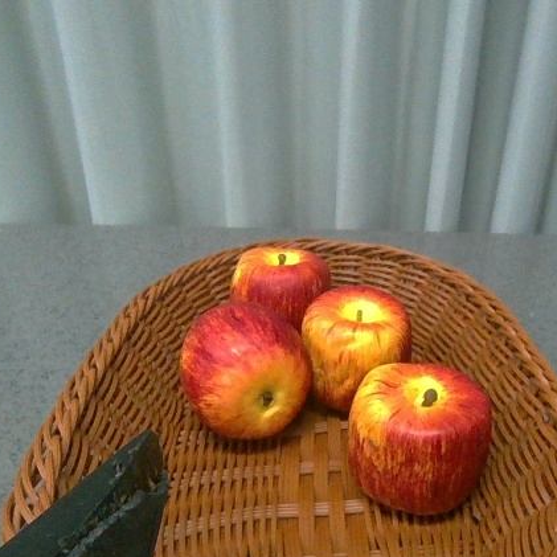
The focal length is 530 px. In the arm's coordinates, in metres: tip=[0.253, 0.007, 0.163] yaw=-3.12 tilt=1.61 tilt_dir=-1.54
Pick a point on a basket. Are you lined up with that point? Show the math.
Basket: pixel (287, 543)
Spot straight below the gripper: below the image
Offset right in the image ~ -0.024 m
Offset up in the image ~ 0.092 m
Image right, in the arm's axes = (cos(yaw), sin(yaw)) = (cos(-3.12), sin(-3.12)) = (-1.000, -0.022)
Image up, in the arm's axes = (-sin(yaw), cos(yaw)) = (0.022, -1.000)
Move = offset right * image right + offset up * image up = -0.024 * (-1.000, -0.022) + 0.092 * (0.022, -1.000) = (0.026, -0.091) m
Target = tip + move = (0.253, 0.007) + (0.026, -0.091) = (0.279, -0.084) m
Distance to move = sqrt(0.026**2 + (-0.091)**2) = 0.095 m
Lined up (within 0.02 m)? 0.095 >= 0.02, so no
